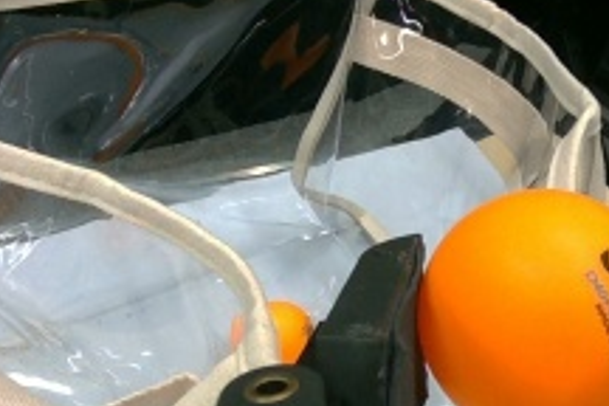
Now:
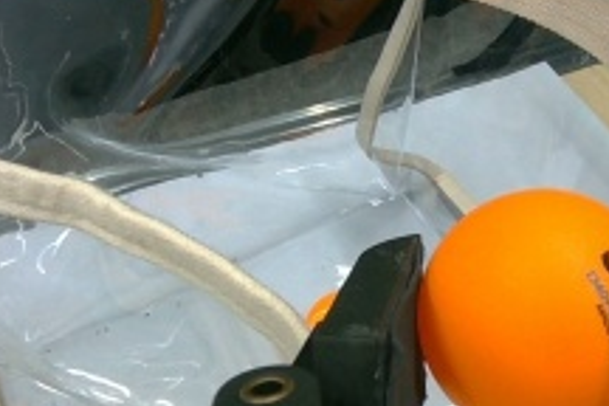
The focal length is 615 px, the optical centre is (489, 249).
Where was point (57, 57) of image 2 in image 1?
[57, 102]
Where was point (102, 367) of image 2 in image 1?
[56, 369]
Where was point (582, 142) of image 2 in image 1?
[486, 194]
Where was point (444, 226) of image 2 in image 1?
hidden
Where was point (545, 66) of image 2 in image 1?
[459, 132]
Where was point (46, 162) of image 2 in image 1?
hidden
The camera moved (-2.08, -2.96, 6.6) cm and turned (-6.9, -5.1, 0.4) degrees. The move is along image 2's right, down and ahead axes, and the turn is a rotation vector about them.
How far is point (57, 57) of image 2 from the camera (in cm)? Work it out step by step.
In image 1: (57, 102)
Lens distortion: small
With the camera's turn undone = (57, 102) rotated by (6.9, 5.1, -0.4) degrees = (120, 35)
Shift in x = 120 - 57 = 63 px
Pixels from centre = 120 - 489 = -369 px
Depth = (focal length · move right - pixels from centre · move ahead) / shift = (615 · (-2.08) - (-369) · 6.6) / 63 = (-1279.2 - (-2435.4)) / 63 = 1156.2 / 63 = 18.4 cm
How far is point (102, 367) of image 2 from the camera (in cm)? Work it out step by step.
In image 1: (56, 369)
Lens distortion: small
With the camera's turn undone = (56, 369) rotated by (6.9, 5.1, -0.4) degrees = (140, 292)
Shift in y = 292 - 367 = -75 px
Pixels from centre = 292 - 249 = 43 px
Depth = (focal length · move down - pixels from centre · move ahead) / shift = (615 · (-2.96) - 43 · 6.6) / (-75) = (-1820.4 - 283.8) / (-75) = -2104.2 / (-75) = 28.1 cm
